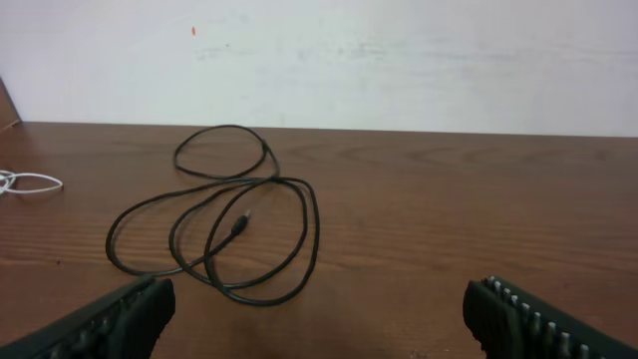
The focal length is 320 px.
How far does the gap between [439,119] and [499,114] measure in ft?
0.37

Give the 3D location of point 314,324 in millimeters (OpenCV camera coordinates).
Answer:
(-6, 120, 268)

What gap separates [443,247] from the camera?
0.35m

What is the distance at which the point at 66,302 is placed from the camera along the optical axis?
0.28m

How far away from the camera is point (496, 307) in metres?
0.09

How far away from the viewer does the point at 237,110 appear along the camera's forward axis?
60.1 cm

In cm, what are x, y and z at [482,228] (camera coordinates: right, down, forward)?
(19.2, 5.8, 38.3)

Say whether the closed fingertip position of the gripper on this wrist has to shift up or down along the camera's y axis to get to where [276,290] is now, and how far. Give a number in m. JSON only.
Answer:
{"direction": "down", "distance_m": 0.068}

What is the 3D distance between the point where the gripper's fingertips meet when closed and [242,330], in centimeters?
19.9

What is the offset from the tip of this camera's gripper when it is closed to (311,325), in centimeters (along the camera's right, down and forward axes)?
(-0.7, 8.7, 17.2)

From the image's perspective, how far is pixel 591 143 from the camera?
60.9 centimetres

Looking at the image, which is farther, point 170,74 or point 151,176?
point 170,74

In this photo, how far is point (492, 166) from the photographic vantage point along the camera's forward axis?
51.9cm

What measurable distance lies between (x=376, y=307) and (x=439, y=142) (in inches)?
15.31

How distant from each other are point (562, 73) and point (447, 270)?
1.560ft

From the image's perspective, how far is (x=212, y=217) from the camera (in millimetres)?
384

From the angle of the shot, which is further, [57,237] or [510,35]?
[510,35]

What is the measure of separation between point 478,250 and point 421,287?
9.3 centimetres

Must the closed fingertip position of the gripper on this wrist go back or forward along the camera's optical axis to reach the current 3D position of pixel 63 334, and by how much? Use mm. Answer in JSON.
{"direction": "back", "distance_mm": 34}

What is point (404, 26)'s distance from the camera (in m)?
0.53

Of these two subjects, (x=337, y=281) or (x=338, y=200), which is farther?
(x=338, y=200)

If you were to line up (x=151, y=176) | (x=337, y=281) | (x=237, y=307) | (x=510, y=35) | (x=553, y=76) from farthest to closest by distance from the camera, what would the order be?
(x=553, y=76) → (x=510, y=35) → (x=151, y=176) → (x=337, y=281) → (x=237, y=307)

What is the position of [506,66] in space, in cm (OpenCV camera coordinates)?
(32.3, -19.8, 56.0)

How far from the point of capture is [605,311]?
29.0 centimetres

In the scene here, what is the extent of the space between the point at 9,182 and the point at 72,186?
3.16 inches

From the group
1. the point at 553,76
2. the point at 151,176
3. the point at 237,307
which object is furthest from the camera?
the point at 553,76

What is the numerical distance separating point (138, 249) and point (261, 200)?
0.15 meters
